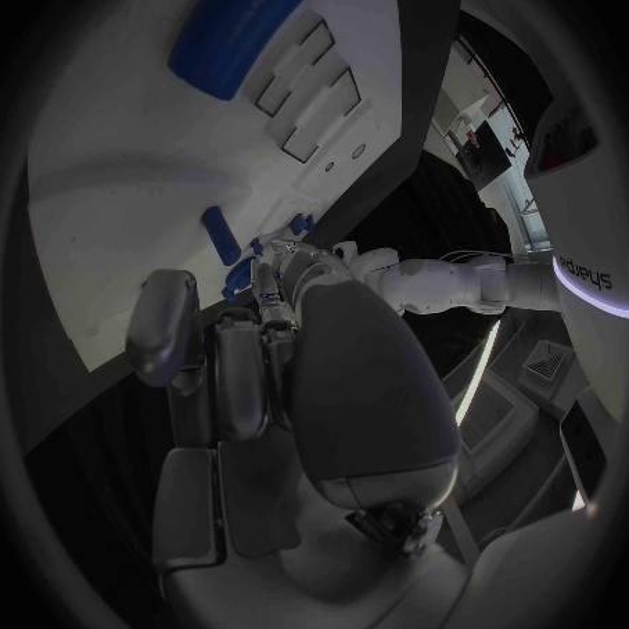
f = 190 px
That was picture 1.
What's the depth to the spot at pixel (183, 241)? 12.4 cm
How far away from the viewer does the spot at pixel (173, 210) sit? 9.6 cm
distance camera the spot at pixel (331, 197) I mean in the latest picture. 30.7 cm
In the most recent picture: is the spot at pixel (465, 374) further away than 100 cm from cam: yes
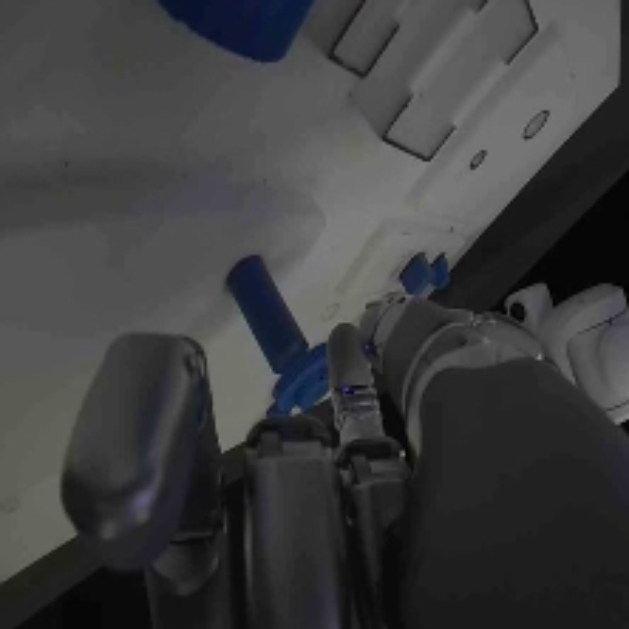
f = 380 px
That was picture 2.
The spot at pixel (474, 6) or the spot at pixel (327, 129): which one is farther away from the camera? the spot at pixel (327, 129)
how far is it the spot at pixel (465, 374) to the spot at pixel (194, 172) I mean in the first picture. 301.8 cm
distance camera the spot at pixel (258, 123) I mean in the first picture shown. 10.3 cm
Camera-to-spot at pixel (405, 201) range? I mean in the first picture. 108.2 cm
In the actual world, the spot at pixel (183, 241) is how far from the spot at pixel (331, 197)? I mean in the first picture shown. 25.8 cm
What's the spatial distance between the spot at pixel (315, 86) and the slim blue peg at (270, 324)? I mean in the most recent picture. 7.2 cm
